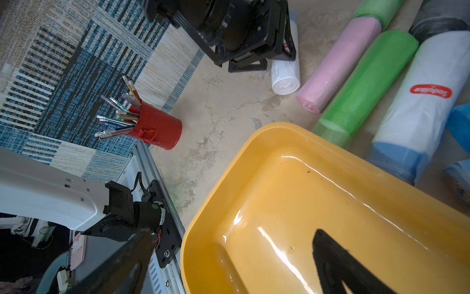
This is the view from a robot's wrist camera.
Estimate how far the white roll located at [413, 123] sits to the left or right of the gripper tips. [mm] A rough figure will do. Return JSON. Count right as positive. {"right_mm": 177}
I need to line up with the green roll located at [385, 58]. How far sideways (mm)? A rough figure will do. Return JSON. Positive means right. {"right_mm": 181}
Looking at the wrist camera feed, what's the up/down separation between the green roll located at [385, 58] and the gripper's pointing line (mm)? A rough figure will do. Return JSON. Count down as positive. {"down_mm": -87}
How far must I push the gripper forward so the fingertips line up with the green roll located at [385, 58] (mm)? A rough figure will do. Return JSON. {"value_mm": 157}
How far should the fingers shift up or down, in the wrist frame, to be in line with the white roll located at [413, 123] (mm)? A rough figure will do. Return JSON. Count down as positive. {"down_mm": -35}
